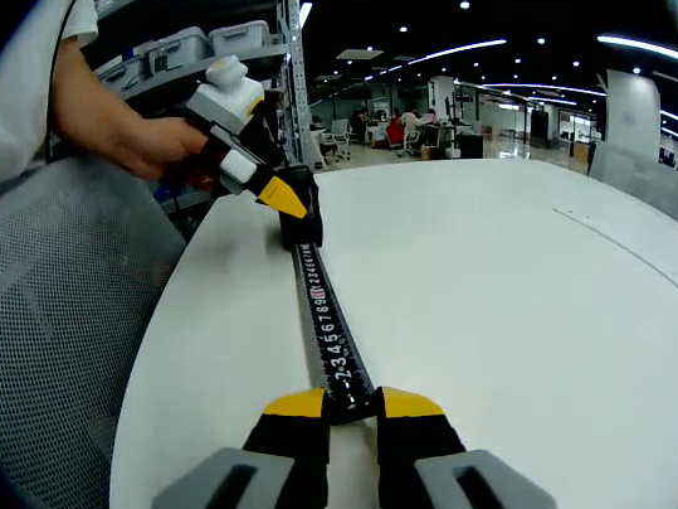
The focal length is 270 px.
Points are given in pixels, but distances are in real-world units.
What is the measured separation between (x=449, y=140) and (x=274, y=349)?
4.75 metres

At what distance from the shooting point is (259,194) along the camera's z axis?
251mm

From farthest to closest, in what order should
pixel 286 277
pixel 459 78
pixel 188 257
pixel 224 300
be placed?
pixel 459 78 > pixel 188 257 > pixel 286 277 > pixel 224 300

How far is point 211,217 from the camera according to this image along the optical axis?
0.46 metres

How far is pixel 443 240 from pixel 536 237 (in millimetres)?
126

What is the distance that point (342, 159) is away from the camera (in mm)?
4552

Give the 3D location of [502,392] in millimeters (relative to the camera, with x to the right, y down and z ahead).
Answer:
(91, 77, 114)

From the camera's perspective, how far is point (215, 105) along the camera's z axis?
0.22 meters

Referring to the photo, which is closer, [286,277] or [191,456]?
[191,456]

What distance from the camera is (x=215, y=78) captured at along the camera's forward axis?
19.9cm

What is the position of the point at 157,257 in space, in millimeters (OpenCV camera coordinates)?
(-239, 2, 292)

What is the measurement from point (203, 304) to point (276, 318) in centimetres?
8.2

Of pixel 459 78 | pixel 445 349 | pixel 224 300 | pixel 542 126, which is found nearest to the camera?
pixel 445 349

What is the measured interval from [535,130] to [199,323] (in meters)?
6.80

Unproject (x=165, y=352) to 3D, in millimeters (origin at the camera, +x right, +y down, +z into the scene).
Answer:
(-140, 76, 170)

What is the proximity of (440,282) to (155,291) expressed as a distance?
0.32 meters

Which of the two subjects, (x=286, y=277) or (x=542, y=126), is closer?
(x=286, y=277)

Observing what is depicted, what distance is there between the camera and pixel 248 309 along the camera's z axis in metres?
0.21

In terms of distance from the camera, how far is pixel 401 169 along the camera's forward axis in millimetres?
617

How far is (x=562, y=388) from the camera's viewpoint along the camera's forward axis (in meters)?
0.10

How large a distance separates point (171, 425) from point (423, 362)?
0.16 meters

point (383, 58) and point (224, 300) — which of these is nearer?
point (224, 300)

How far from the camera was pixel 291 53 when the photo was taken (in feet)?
2.74
